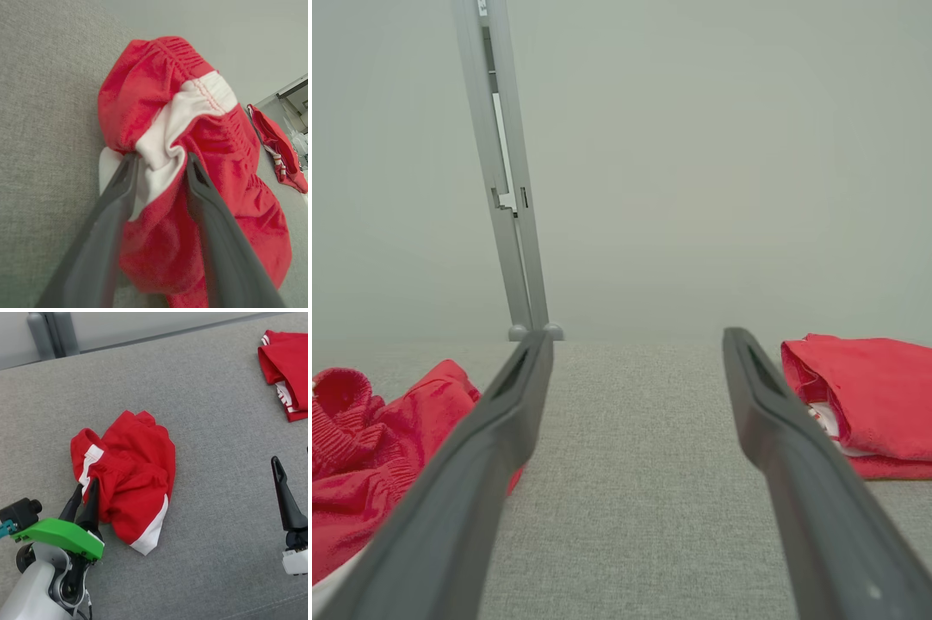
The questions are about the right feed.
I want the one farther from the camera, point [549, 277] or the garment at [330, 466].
Point [549, 277].
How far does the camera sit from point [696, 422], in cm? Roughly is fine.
34 centimeters.
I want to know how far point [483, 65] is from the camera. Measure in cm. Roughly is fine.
66 centimeters.
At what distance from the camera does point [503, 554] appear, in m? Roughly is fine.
0.24 meters.
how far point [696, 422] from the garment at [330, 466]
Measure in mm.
248 millimeters.
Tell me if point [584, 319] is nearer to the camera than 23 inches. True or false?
False.
